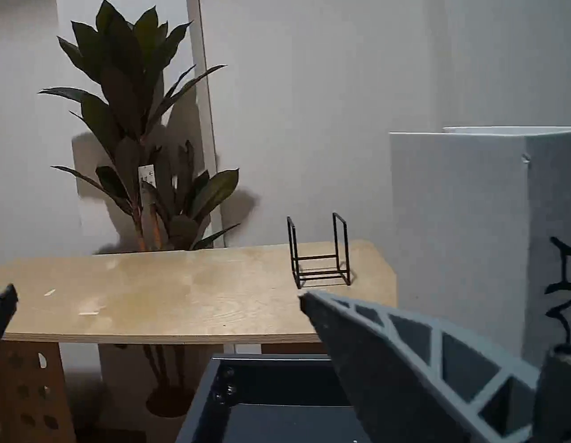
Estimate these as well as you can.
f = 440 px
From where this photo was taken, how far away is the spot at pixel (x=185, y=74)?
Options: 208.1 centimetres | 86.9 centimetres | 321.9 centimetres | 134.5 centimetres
134.5 centimetres
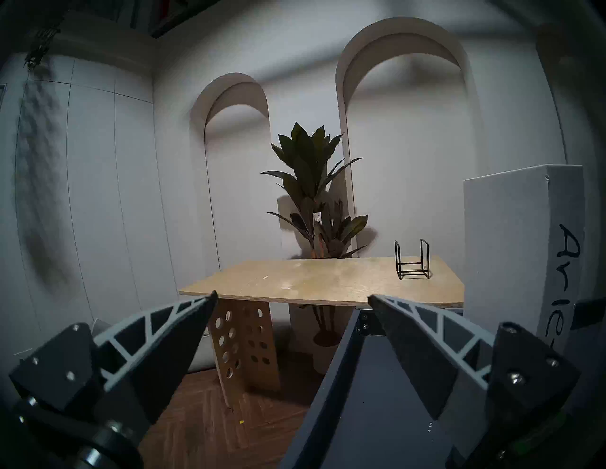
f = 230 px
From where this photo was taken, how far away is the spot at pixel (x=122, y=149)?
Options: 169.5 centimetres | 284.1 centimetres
169.5 centimetres
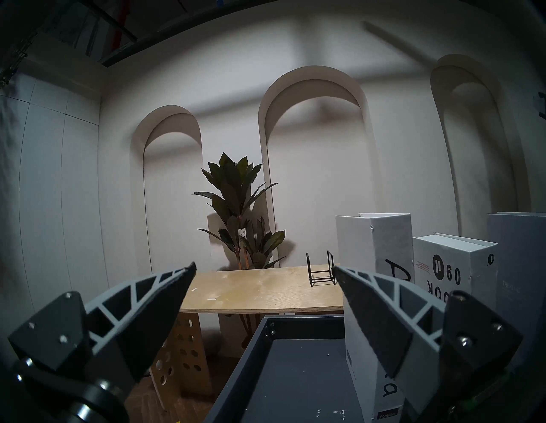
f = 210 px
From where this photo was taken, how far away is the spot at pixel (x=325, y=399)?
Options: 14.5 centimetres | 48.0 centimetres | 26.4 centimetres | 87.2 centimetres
26.4 centimetres
